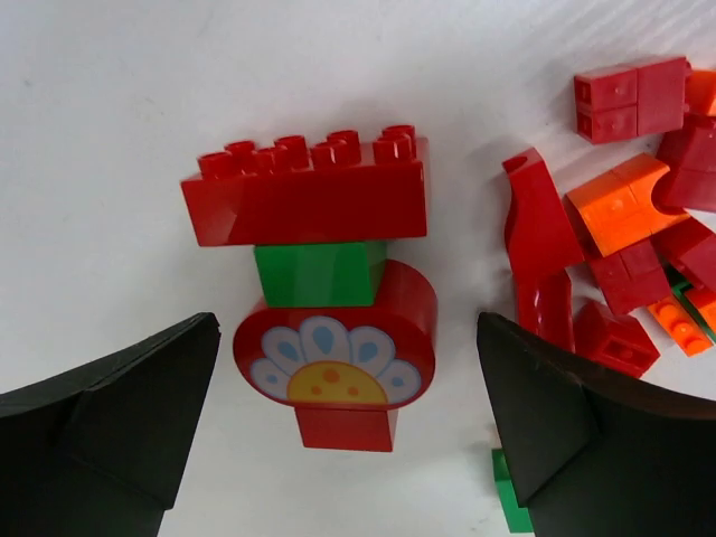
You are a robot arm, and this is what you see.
> Reading the photo right to left like a line of Arabic text, do you come to the small orange brick at (667, 310) after or before the photo's centre?
before
> With 12 o'clock as straight ahead, which is closer to the direction of the small orange brick at (667, 310) for a viewer in front of the camera looking back at it: 9 o'clock or 3 o'clock?
9 o'clock
